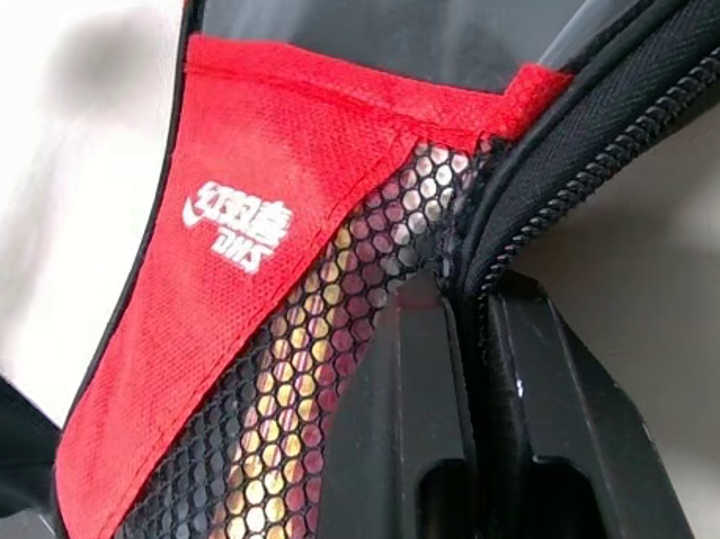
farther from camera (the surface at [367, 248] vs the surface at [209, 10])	The surface at [209, 10].
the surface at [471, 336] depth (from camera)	83 millimeters.
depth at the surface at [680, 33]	64 millimeters.
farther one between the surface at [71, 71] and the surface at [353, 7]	The surface at [71, 71].
